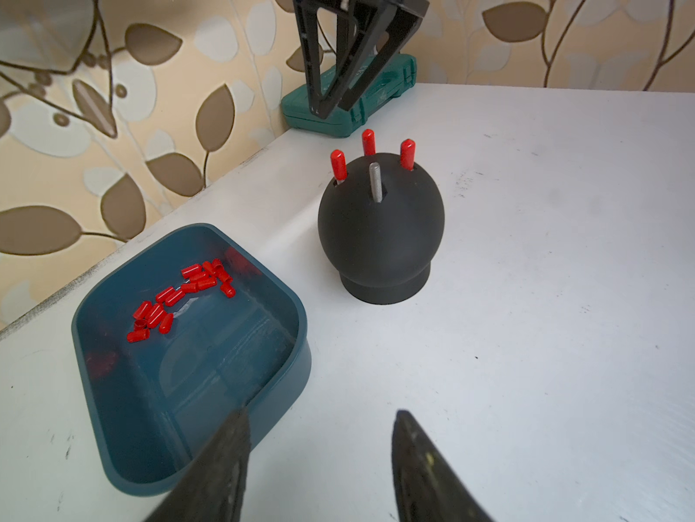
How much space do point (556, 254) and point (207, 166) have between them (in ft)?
1.83

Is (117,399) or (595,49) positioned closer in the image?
(117,399)

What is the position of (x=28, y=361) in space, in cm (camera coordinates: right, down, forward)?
(-40.1, 11.8, 32.8)

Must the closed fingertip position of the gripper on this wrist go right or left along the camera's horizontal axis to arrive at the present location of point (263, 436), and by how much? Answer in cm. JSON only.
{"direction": "left", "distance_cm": 5.9}

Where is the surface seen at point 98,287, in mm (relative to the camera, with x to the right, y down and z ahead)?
(-269, 26, 288)

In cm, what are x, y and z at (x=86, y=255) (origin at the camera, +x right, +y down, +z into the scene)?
(-43.0, -0.9, 43.7)

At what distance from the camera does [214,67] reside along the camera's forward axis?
49.4 centimetres

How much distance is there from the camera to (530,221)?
0.34 m

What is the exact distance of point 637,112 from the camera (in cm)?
43.1

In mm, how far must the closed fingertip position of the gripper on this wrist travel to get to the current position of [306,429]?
159

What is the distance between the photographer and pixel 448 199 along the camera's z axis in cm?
38.3

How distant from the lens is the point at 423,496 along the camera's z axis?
0.07 m

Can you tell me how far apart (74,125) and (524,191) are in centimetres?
60.9

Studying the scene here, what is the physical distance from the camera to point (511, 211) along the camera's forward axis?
13.80 inches

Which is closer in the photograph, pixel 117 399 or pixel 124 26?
pixel 117 399

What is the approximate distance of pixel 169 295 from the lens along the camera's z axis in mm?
341

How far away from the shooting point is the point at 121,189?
445 mm

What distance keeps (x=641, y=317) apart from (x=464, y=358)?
0.456 feet

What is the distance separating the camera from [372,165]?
0.731ft

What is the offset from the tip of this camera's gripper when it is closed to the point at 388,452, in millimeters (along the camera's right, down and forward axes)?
(38, 80, 120)

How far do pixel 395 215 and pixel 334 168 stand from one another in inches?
2.50

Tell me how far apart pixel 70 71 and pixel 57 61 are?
0.01m

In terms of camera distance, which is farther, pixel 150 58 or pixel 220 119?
pixel 220 119

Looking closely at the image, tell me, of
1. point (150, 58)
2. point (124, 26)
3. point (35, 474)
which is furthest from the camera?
point (150, 58)

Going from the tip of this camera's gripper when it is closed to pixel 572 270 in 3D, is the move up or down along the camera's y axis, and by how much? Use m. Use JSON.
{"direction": "up", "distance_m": 0.042}

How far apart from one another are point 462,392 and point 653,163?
346 millimetres

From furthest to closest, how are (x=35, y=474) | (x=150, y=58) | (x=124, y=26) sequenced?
(x=150, y=58)
(x=124, y=26)
(x=35, y=474)
